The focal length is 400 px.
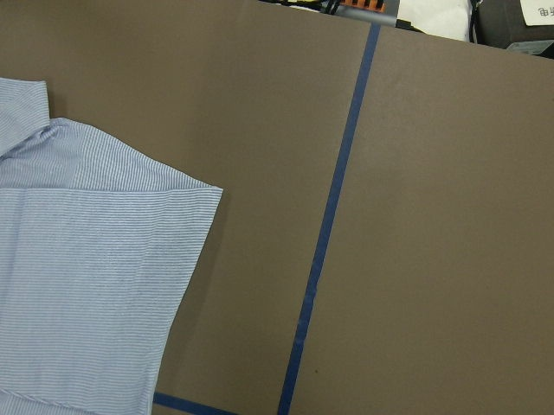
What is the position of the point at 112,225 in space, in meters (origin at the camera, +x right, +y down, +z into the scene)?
(-0.158, 0.018, 0.384)

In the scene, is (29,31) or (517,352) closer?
(517,352)

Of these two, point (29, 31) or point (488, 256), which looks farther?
point (29, 31)

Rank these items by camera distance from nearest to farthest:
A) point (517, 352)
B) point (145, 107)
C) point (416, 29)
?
point (517, 352) < point (145, 107) < point (416, 29)

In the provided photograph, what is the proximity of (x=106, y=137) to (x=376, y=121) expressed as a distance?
26.7cm

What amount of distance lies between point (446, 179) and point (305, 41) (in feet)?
0.65

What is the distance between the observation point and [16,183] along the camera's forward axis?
1.299ft

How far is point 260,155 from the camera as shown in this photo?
0.39 metres

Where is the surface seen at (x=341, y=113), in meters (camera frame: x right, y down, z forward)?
(0.063, -0.092, 0.396)

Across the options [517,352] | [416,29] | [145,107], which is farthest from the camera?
[416,29]

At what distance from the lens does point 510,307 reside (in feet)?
1.18

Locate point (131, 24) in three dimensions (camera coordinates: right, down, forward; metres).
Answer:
(-0.154, -0.191, 0.419)

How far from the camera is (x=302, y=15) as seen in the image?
414mm

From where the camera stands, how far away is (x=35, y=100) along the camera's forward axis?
0.40 m

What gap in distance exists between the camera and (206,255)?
1.237ft

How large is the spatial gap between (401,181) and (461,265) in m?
0.10

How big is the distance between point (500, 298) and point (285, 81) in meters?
0.29

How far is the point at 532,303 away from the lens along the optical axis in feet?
1.18

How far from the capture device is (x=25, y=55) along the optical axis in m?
0.42

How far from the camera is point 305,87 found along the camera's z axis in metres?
0.40

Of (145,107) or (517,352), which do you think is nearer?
(517,352)

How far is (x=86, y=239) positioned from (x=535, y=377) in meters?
0.43

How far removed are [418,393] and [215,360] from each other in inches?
7.13
